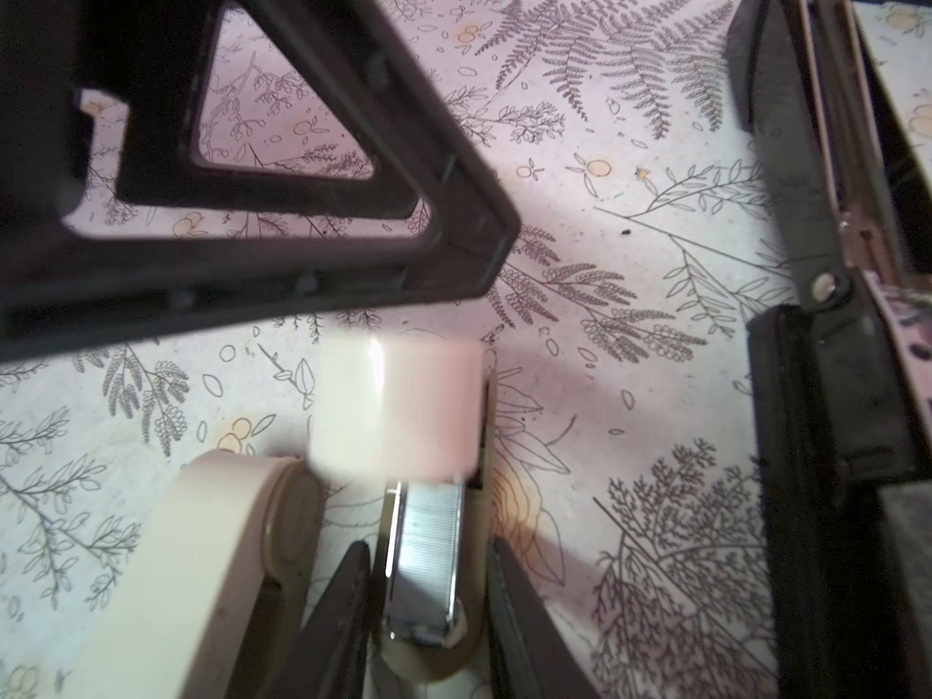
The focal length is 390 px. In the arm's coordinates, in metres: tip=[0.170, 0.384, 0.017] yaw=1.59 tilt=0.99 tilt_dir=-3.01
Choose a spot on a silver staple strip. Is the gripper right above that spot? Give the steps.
Silver staple strip: pixel (424, 562)
Going straight down, the gripper lands at: (424, 563)
Gap right in the picture ≈ 0.002 m
Gap up in the picture ≈ -0.001 m
Picture right, in the arm's axes = (cos(yaw), sin(yaw)) = (cos(1.59), sin(1.59)) = (-0.019, 1.000)
Picture up, in the arm's axes = (-sin(yaw), cos(yaw)) = (-1.000, -0.019)
Move = gap right · picture right + gap up · picture up = 0.002 · (-0.019, 1.000) + (-0.001) · (-1.000, -0.019) = (0.001, 0.002) m
Goal = tip + move = (0.170, 0.384) + (0.001, 0.002) = (0.171, 0.386) m
Distance to move = √(0.001² + 0.002²) = 0.002 m
Lined up (within 0.02 m)? 0.002 < 0.02, so yes
